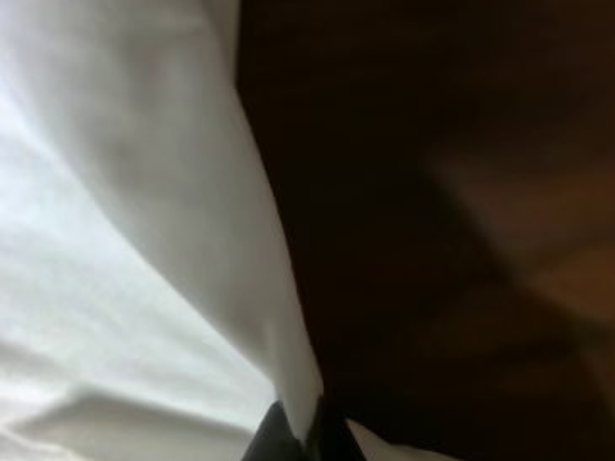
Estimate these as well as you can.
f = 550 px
Query: camera to the white fabric at (108,229) distance pls
Answer in mm.
Result: 139
Query: Let me know the depth of the spot at pixel (139,196). Answer in mm.
Result: 135
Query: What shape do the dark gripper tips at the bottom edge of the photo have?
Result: They are pointed, tapering towards the top.
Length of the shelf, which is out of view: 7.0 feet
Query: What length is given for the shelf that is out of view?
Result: The shelf's length is given as 7.0 feet.
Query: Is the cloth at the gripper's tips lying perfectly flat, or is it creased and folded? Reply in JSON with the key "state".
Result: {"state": "creased and folded"}
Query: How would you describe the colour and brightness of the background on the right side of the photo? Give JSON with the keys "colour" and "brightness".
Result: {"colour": "brown", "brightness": "dark"}
Query: How far away from the viewer does the spot at pixel (270,95) sit? Answer in mm.
Result: 126
Query: How far do you reckon the spot at pixel (127,273) is from the spot at pixel (139,196)? Answer in mm.
Result: 21
